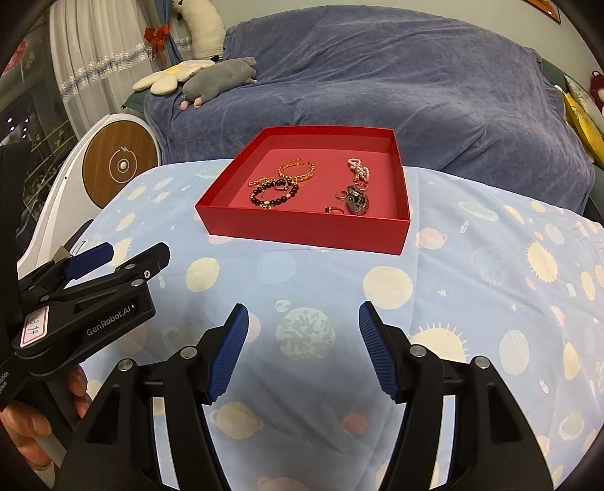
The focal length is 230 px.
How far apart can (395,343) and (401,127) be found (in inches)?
30.38

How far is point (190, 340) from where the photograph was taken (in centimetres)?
19.5

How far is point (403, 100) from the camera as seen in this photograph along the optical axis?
0.631 metres

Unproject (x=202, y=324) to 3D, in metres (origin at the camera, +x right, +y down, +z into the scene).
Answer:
(-0.099, 0.078, 0.206)

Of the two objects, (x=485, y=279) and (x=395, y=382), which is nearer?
(x=395, y=382)

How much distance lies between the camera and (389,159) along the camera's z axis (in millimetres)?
364

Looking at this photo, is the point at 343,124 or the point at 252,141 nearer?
the point at 252,141

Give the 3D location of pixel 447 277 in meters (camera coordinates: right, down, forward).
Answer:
(0.150, 0.034, 0.205)

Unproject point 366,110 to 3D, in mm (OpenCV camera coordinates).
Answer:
(216, -452, 669)

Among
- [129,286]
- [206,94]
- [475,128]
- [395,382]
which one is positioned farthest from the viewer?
[206,94]

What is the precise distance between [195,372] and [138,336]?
207 millimetres

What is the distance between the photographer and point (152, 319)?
0.212 meters

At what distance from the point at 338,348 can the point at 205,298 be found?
0.144m

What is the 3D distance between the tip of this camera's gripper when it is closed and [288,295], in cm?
9.2

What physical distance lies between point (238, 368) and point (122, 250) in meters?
0.285

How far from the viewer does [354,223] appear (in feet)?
0.711

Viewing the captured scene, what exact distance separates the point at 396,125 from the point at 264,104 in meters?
0.502

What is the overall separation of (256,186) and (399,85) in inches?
32.86

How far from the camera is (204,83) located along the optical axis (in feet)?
2.828

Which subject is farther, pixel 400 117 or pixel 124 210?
pixel 400 117

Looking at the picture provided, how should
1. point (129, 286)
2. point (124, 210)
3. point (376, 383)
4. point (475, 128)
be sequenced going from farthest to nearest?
point (475, 128), point (124, 210), point (376, 383), point (129, 286)

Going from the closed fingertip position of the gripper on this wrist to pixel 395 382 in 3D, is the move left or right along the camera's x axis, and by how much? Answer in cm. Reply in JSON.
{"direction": "right", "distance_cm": 2.9}

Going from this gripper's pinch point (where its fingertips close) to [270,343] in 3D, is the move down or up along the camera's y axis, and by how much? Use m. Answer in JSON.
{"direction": "down", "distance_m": 0.050}

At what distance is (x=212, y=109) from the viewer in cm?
85.0

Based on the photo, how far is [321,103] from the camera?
28.03 inches

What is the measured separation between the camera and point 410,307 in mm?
193

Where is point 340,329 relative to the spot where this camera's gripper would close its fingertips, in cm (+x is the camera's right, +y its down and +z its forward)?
(3.2, 3.6, 6.2)
